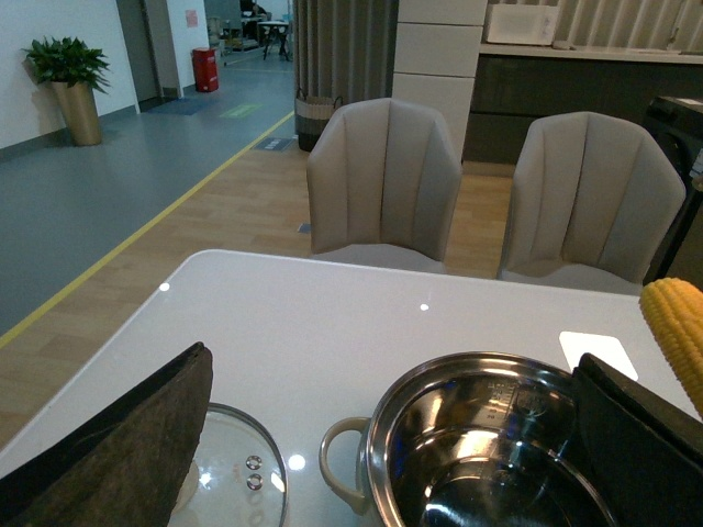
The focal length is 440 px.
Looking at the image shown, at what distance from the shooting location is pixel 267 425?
51.1 cm

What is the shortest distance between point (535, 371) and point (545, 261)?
1.171 m

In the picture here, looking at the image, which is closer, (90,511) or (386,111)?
(90,511)

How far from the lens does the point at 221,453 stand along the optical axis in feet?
1.559

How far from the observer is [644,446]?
79 mm

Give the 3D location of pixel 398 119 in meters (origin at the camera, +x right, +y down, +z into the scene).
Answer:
(0.141, -0.453, 1.313)

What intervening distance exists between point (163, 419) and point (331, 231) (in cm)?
140.4

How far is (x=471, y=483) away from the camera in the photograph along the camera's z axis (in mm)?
412

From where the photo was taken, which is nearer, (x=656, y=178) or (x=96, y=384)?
(x=96, y=384)

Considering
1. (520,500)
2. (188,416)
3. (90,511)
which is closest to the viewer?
(90,511)

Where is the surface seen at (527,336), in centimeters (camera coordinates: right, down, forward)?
(27.0, 10.2, 66.8)

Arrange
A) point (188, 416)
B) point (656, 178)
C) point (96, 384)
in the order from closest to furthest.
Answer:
point (188, 416) → point (96, 384) → point (656, 178)

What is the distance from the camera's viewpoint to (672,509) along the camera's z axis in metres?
0.073

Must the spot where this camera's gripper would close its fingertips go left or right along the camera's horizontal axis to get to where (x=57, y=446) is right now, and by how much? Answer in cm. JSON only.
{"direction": "left", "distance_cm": 5.4}

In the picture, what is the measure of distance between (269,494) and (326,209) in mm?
1073

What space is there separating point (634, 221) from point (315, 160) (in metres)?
0.966

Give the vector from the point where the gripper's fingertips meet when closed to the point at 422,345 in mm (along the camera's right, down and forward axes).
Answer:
(96, 89, 543)

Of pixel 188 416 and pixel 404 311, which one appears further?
pixel 404 311

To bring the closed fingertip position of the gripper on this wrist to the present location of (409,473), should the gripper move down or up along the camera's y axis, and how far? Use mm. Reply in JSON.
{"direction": "down", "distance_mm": 161}

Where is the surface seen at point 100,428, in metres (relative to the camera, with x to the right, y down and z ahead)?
(-0.040, 0.026, 0.070)

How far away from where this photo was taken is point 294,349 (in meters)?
0.632

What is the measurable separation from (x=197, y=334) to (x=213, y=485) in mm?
265

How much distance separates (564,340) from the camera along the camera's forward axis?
25.97 inches

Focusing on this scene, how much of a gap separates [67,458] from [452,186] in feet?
4.237

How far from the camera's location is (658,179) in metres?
1.215

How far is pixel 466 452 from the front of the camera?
1.367ft

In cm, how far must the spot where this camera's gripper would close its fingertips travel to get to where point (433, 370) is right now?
31.2
